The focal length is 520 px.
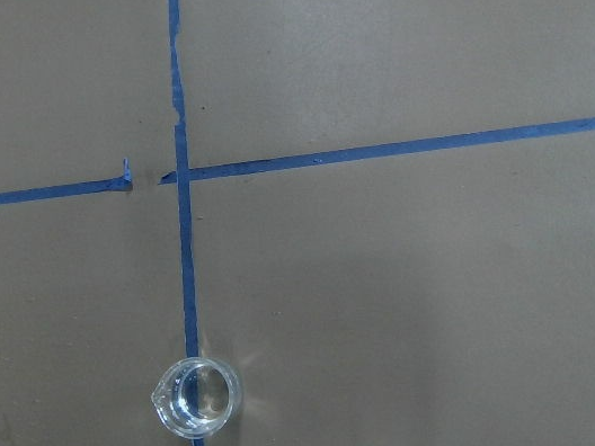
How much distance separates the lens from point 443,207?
1.345 ft

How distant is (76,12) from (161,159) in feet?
0.547

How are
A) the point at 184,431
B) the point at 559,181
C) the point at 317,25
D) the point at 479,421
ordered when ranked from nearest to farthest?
the point at 184,431, the point at 479,421, the point at 559,181, the point at 317,25

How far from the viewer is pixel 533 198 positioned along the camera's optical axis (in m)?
0.408

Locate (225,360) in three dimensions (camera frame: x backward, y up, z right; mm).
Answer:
(-394, -104, -54)

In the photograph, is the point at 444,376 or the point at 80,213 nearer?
the point at 444,376

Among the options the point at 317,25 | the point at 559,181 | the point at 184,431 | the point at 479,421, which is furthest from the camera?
the point at 317,25

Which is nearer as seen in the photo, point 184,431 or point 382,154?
point 184,431

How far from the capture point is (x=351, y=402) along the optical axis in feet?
1.255

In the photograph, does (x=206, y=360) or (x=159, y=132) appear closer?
(x=206, y=360)

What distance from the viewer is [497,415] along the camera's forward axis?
1.234 ft

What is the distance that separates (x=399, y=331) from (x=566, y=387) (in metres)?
0.123

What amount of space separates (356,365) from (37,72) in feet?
1.212

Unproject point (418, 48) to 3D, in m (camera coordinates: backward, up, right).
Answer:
(-0.440, 0.147, 0.102)

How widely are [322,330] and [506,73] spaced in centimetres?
25.7

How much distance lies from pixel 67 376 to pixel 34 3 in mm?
334

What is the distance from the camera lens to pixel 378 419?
37.9cm

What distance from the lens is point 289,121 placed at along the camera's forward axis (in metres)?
0.432

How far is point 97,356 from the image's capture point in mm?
399

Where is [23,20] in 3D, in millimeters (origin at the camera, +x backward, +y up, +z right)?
(-467, 184, -250)

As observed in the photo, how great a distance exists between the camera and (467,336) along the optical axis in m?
0.389

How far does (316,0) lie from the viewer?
0.455m

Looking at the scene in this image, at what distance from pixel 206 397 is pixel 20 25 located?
36.9cm
